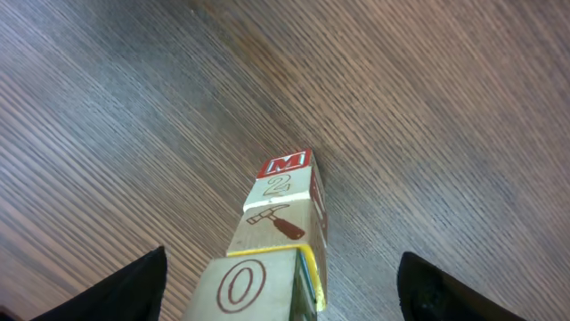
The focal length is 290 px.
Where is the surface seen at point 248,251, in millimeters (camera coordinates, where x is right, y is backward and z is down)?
(-11, -96, 30)

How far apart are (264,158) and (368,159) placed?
0.06m

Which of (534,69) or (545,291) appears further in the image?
(545,291)

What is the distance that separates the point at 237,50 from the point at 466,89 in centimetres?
12.6

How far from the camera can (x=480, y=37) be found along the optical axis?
14.3cm

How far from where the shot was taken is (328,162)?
0.18 meters

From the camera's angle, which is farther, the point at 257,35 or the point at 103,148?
the point at 103,148

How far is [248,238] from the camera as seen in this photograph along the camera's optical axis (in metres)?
0.10

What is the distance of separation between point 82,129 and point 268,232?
0.16 m

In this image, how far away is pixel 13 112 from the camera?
196mm

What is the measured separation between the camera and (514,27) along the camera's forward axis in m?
0.14

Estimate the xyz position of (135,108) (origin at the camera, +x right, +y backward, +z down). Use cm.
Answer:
(-9.3, -18.2, -3.3)

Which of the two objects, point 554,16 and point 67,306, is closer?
point 67,306

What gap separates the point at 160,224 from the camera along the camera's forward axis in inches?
8.37

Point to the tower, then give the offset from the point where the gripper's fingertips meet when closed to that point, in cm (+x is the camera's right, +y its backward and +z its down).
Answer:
[278, 212], offset (-0.1, -2.0, -1.4)

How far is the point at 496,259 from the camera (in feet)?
0.61

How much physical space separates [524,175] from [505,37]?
79 mm

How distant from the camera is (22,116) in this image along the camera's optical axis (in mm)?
196
